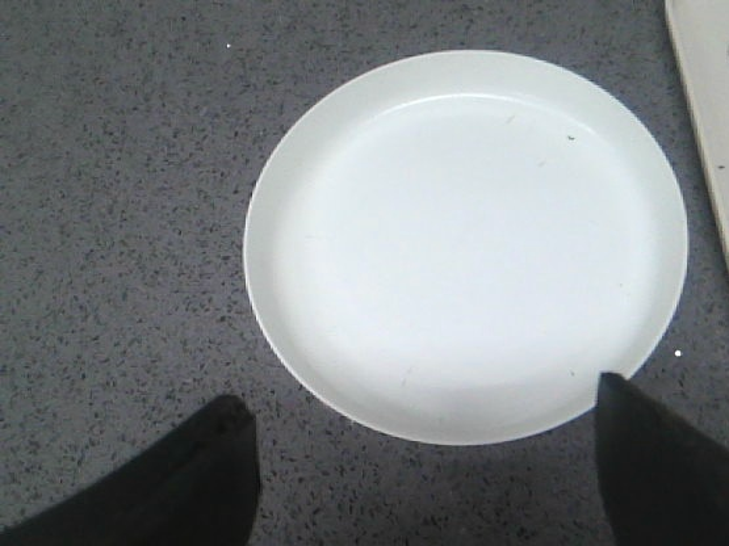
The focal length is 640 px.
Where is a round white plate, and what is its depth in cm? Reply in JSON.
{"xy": [465, 226], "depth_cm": 29.2}
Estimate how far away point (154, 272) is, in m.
0.302
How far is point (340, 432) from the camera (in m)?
0.261
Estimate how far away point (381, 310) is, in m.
0.279
